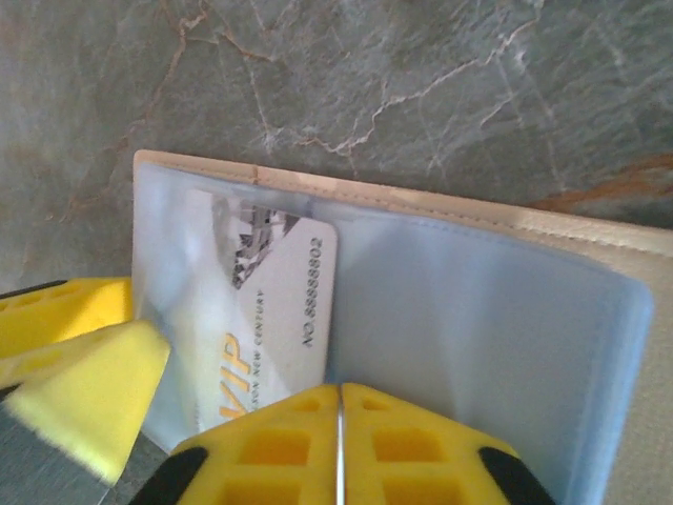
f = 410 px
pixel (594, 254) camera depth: 2.5 in
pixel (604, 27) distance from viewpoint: 2.4 in
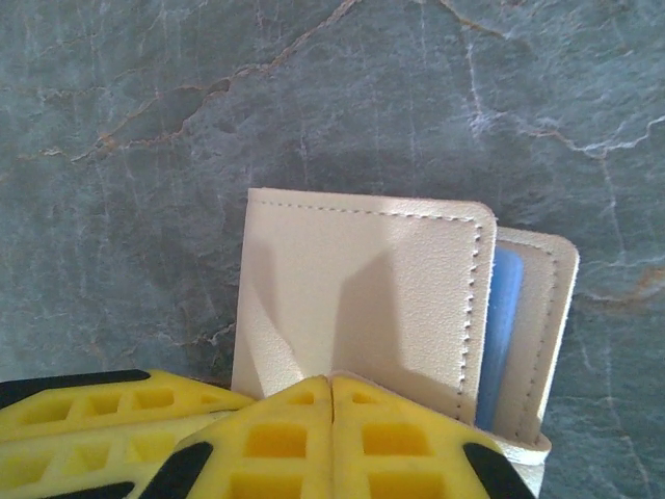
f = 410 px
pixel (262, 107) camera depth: 5.1 in
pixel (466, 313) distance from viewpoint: 3.2 in
